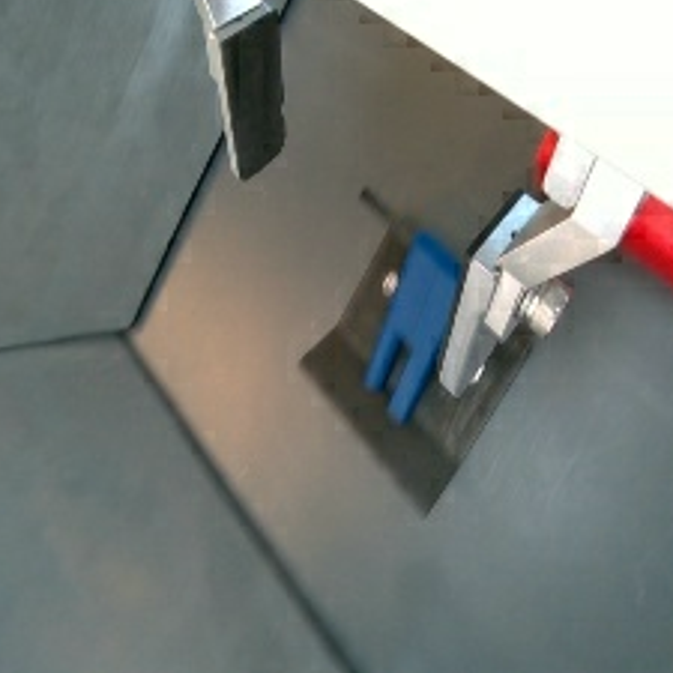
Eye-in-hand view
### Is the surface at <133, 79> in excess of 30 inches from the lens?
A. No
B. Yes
A.

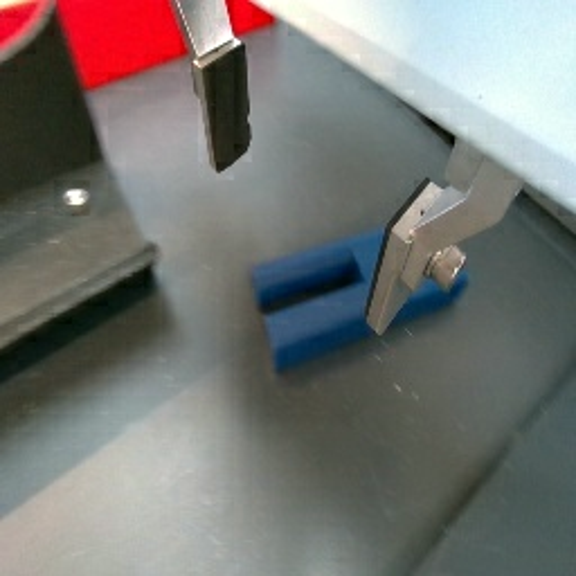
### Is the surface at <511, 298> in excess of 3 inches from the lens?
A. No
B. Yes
B.

